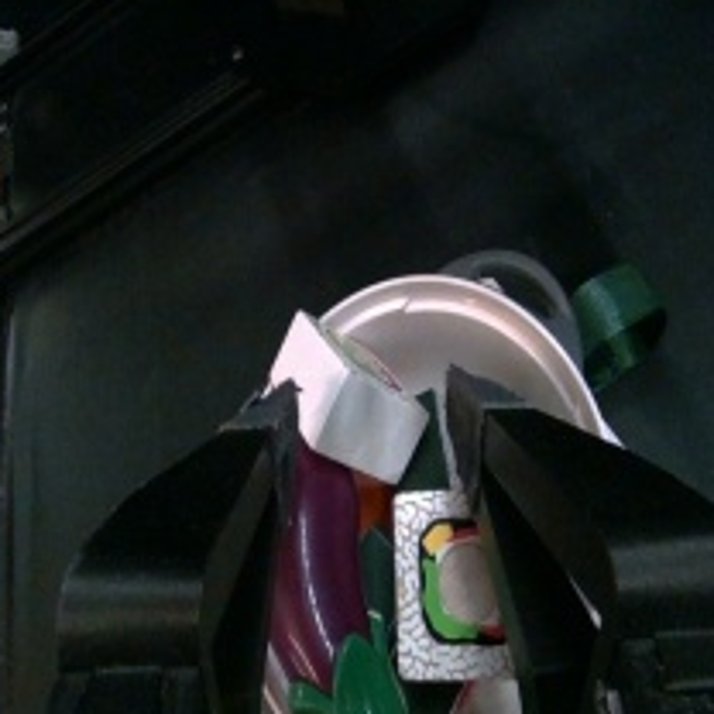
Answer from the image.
Prompt: What distance is there between the surface at column 317, row 63 and the surface at column 132, row 434? A rough figure will do.
Response: 22 cm

Prompt: What distance is the surface at column 653, row 77 from the camera at? A rough figure will do.
Response: 29 cm

Prompt: What's the distance to the surface at column 132, row 434 from the camera position? A rough figure will do.
Response: 33 cm

Prompt: What's the distance from my viewpoint to the surface at column 327, row 159? A rough figure will do.
Response: 35 cm

Prompt: Is the surface at column 1, row 386 or the surface at column 290, row 276 the nearer one?
Response: the surface at column 290, row 276

